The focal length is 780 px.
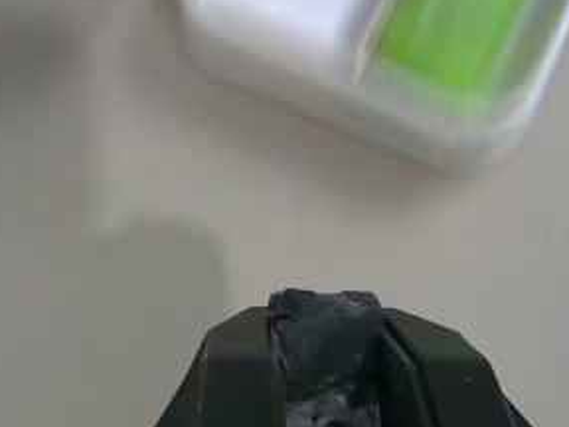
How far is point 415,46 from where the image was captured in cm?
17.3

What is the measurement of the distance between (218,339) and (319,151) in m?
0.09

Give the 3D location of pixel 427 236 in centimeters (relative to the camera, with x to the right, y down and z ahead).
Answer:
(3.0, 0.5, 16.6)

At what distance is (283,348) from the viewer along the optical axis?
0.285ft

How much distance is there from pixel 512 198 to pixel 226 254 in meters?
0.06

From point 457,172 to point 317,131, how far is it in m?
0.03

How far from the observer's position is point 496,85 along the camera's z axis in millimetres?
171

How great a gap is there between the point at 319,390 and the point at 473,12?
11.5cm

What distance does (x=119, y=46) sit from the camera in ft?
0.60

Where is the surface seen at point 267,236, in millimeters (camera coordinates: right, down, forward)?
(-4, 5, 167)

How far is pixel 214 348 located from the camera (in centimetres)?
8.1

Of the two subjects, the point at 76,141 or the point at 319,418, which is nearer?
the point at 319,418

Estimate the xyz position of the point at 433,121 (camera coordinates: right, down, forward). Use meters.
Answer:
(0.032, -0.019, 0.168)

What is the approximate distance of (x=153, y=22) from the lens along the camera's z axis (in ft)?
0.60

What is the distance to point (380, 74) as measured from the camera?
0.17 metres

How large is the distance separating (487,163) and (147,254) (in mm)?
75

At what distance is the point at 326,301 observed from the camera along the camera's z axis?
9.2 cm

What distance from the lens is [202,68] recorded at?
17.8 cm

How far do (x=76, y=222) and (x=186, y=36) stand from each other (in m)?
0.05
